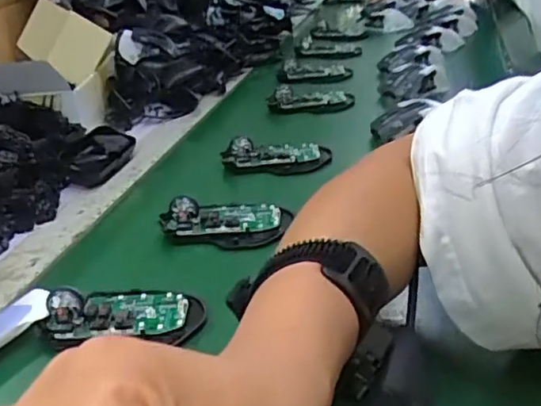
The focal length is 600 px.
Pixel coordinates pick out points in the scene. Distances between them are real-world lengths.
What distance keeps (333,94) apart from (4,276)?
529 mm

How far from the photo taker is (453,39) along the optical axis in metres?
1.099

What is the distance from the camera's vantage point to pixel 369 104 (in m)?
0.843

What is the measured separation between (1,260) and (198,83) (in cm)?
48.1

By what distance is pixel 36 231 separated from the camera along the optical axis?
0.550 m

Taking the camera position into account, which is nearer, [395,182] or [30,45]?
[395,182]

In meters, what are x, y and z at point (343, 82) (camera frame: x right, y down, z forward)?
(0.110, -0.183, 0.934)

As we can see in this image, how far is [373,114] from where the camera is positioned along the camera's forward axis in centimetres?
83.5

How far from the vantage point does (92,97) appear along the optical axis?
2.571ft

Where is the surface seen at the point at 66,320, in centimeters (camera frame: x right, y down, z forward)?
(-13.9, 8.0, 39.6)

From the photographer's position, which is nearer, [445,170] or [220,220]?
[445,170]

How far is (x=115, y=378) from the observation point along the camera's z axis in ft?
0.441

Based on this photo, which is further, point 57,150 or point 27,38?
point 27,38

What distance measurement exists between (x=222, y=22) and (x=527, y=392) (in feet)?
3.221

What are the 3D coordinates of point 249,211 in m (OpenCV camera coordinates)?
(-0.020, 0.008, 0.538)

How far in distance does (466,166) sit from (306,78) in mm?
672

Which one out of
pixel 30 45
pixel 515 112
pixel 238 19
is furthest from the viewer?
pixel 238 19

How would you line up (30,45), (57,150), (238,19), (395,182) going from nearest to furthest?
(395,182) < (57,150) < (30,45) < (238,19)

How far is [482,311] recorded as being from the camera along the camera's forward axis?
32.6cm

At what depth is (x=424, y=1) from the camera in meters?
1.418

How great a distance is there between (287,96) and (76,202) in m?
0.357

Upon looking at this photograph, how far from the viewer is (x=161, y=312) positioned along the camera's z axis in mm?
410

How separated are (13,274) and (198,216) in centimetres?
16.3
